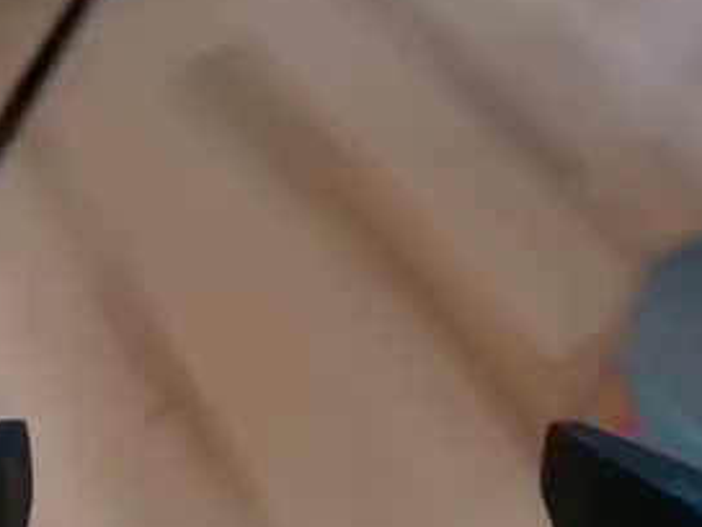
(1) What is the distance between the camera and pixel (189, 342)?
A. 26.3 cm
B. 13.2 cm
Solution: A.
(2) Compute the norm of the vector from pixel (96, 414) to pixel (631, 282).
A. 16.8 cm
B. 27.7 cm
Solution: A.
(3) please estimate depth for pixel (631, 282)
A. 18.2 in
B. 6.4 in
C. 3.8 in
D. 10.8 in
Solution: D.
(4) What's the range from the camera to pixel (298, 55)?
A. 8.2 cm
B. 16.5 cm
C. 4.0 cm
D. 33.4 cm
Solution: D.
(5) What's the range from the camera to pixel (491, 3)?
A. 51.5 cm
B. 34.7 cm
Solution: B.
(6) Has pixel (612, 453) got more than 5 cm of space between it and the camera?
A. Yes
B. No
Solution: A.
